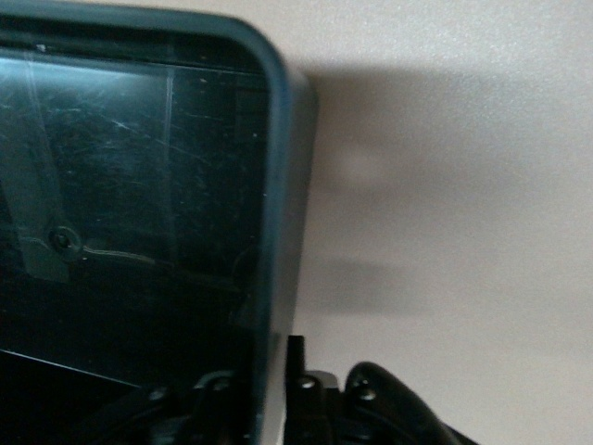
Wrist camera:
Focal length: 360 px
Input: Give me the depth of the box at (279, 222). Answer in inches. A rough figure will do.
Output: 4 inches
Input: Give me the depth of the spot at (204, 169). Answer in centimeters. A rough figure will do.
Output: 18 centimeters
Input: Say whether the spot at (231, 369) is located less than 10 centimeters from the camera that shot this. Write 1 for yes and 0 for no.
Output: 0
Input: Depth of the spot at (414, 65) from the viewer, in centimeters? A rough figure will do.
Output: 14 centimeters
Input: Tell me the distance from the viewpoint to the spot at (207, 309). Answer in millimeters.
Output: 207 millimeters
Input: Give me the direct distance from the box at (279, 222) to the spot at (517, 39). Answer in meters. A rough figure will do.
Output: 0.12 meters
